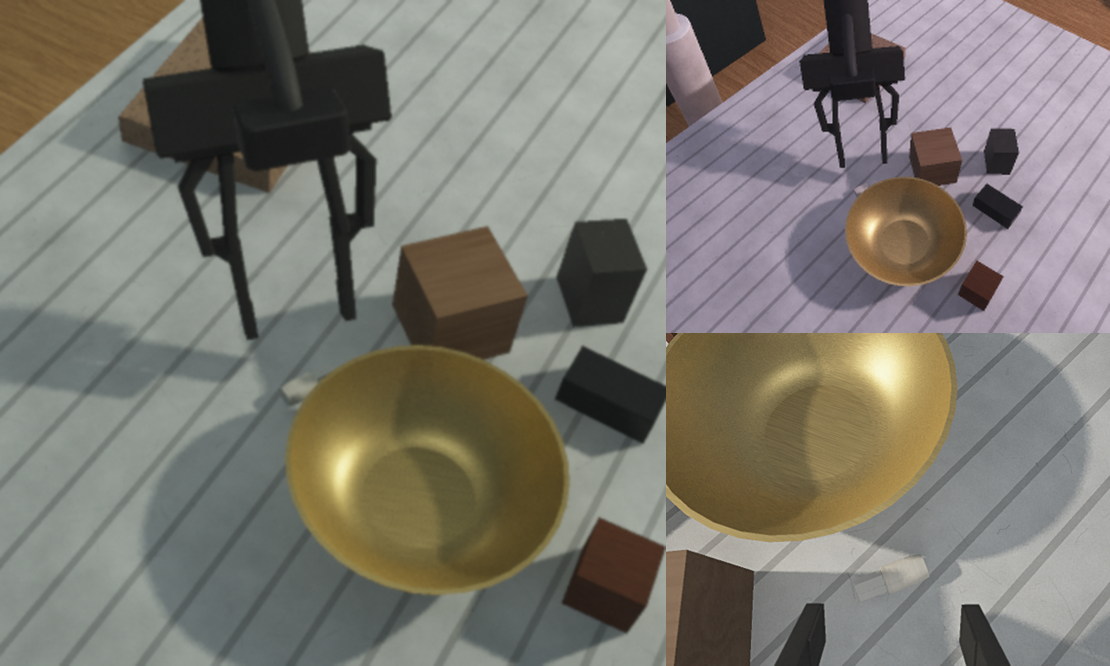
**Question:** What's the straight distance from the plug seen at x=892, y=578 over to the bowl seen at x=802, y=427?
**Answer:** 110 mm

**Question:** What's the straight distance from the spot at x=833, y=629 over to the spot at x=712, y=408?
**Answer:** 146 mm

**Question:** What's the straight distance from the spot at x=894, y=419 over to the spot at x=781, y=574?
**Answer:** 111 mm

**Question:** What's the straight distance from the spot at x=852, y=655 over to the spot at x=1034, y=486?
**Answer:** 136 mm

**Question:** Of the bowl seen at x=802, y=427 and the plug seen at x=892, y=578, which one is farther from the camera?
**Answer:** the bowl

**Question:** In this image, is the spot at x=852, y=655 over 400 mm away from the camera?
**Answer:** no

